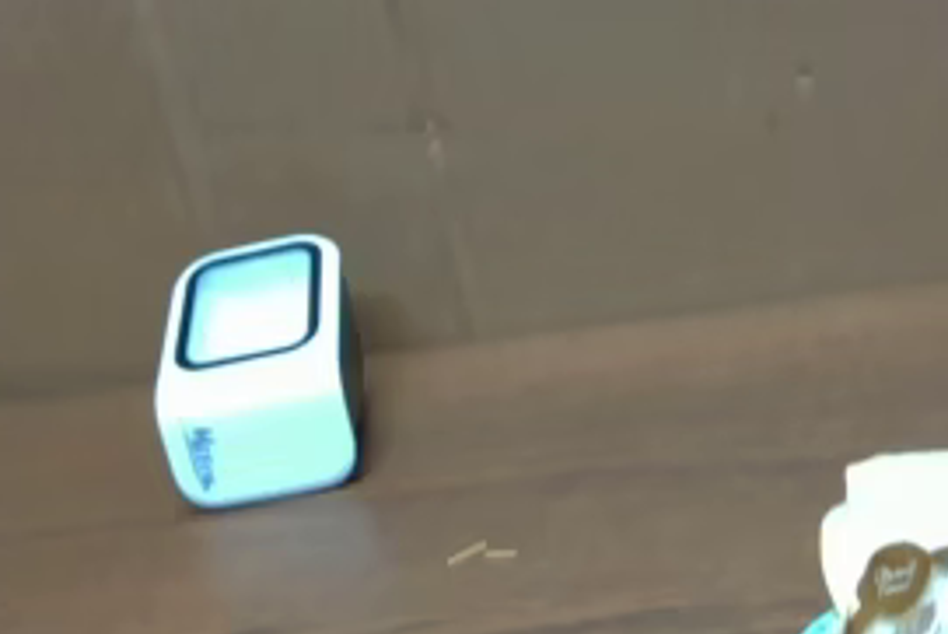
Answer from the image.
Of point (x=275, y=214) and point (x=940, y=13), point (x=275, y=214) is lower.
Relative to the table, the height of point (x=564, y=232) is 5 cm.
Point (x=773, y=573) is 0 cm above the table.
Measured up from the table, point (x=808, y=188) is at 6 cm.
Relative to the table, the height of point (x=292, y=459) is 2 cm.
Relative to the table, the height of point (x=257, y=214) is 9 cm.
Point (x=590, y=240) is 5 cm above the table.
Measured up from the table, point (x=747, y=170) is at 7 cm.
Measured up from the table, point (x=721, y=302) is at 0 cm.
